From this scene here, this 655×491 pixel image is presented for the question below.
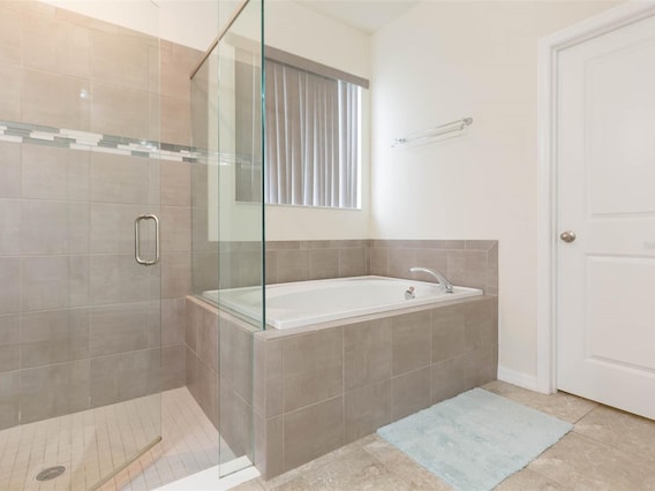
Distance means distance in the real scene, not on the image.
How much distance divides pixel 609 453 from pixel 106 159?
2630 millimetres

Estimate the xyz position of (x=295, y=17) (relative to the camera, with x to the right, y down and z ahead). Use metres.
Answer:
(-0.24, -1.73, 2.70)

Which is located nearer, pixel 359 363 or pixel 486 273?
pixel 359 363

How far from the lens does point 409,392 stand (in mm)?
1712

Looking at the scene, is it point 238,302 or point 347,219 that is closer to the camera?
point 238,302

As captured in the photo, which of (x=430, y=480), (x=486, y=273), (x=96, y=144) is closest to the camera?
(x=430, y=480)

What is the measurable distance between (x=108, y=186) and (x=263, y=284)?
107cm

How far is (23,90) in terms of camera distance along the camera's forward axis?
1649 millimetres

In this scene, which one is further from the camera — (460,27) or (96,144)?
(460,27)

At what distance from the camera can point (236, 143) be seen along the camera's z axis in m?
1.73

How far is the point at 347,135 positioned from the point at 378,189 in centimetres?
53

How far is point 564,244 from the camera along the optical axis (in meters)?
2.01

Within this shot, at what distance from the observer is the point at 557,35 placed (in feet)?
6.37

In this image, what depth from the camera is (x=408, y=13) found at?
9.05 ft

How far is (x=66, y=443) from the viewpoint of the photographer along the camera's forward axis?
4.88ft

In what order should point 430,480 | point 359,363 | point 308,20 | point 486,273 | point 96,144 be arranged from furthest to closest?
point 308,20
point 486,273
point 96,144
point 359,363
point 430,480

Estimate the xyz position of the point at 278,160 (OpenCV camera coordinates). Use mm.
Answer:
(-368, -631, 2640)

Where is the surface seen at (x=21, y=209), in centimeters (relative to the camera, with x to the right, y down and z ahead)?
(-148, -17, 167)

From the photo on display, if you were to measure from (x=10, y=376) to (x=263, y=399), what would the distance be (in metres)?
1.34

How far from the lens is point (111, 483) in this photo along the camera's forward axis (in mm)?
1310

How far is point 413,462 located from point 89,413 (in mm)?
1500

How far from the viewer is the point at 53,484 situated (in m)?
1.28

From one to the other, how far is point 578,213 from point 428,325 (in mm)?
1019
